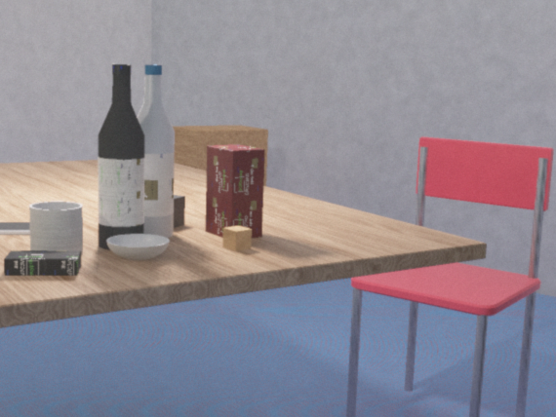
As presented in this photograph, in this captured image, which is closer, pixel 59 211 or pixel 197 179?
pixel 59 211

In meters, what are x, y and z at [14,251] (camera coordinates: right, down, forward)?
(-0.388, 0.064, 1.210)

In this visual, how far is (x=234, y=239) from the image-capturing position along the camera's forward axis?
137.8 cm

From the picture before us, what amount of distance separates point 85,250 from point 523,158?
1.55 meters

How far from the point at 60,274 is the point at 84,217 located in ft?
1.47

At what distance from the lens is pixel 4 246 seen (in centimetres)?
134.8

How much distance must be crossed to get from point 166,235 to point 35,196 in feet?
1.71

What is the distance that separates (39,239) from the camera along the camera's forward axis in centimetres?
126.9

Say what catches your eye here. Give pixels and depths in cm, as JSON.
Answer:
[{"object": "block", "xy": [237, 238], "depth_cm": 137.7}, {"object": "mug", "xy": [56, 226], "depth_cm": 126.3}, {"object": "box", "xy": [234, 188], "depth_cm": 144.6}]

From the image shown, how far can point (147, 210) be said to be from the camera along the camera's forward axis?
1.44 metres

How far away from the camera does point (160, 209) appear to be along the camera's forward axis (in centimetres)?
144.5

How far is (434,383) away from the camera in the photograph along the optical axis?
286.0 centimetres

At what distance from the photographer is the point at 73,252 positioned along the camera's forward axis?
121.8 cm

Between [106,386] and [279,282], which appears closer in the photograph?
[279,282]

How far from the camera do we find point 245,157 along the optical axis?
4.754ft

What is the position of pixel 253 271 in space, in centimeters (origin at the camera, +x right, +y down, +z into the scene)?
(-3.8, 9.5, 125.1)

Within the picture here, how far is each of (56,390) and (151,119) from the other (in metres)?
1.54

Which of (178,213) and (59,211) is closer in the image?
(59,211)
